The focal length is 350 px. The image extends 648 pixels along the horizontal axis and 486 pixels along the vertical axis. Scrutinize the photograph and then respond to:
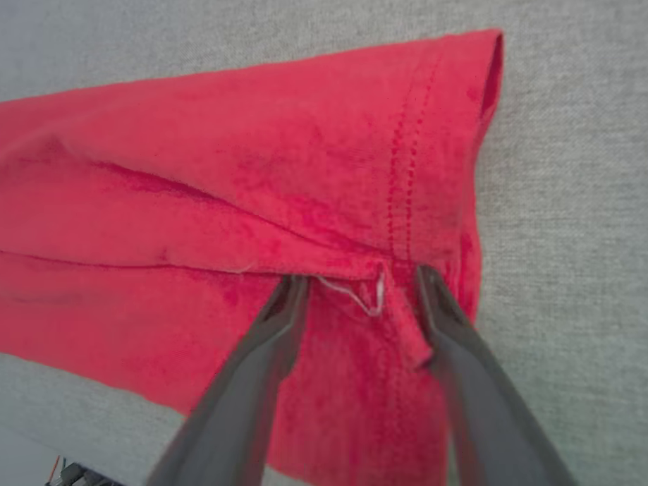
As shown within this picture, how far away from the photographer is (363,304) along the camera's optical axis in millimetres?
102

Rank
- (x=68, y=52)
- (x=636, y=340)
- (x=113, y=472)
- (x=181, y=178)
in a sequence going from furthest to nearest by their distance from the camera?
(x=68, y=52)
(x=113, y=472)
(x=181, y=178)
(x=636, y=340)

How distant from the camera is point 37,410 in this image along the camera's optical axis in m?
0.190

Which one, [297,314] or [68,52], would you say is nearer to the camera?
[297,314]

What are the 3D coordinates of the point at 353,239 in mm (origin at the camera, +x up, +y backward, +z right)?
(1, -100, 9)

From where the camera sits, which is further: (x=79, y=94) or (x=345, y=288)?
(x=79, y=94)

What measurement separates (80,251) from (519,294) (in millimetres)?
164

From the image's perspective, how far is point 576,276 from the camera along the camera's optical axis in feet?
0.278

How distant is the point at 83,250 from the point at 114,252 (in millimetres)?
19

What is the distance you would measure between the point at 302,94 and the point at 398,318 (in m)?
0.070

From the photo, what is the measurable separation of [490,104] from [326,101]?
4.6 centimetres

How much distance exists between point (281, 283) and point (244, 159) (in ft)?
0.131

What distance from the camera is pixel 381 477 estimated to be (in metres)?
0.102

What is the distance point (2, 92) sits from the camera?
24.0cm

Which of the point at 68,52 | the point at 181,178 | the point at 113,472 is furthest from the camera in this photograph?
the point at 68,52

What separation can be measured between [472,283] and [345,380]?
0.048m

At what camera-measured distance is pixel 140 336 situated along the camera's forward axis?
142 mm

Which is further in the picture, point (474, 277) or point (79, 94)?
point (79, 94)

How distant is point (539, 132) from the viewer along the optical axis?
9.2 cm

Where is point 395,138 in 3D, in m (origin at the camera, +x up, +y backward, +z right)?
(0.026, -0.087, 0.018)

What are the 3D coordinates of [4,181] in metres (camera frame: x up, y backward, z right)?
(0.032, -0.185, -0.166)

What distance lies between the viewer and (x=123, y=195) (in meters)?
0.148

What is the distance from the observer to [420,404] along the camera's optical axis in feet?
0.313
